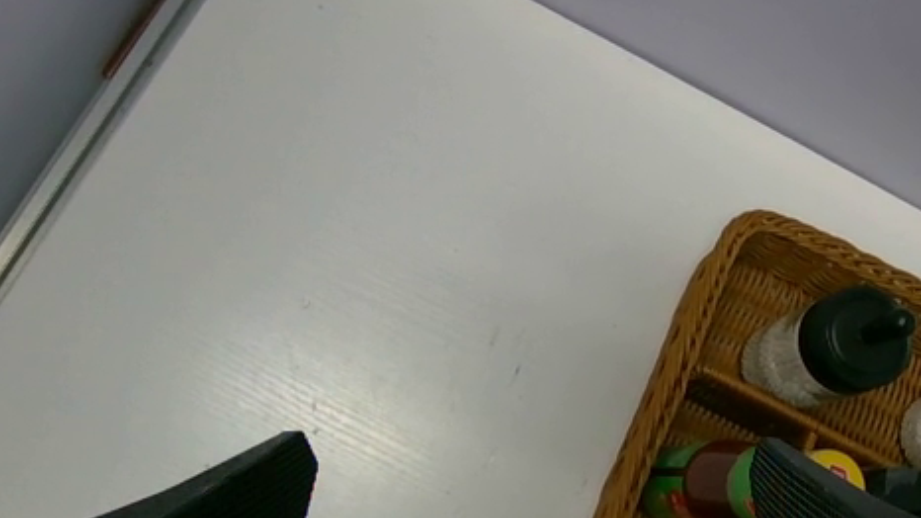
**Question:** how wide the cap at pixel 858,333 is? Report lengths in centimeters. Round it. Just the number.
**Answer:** 7

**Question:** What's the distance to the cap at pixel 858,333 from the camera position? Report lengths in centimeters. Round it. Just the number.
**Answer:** 44

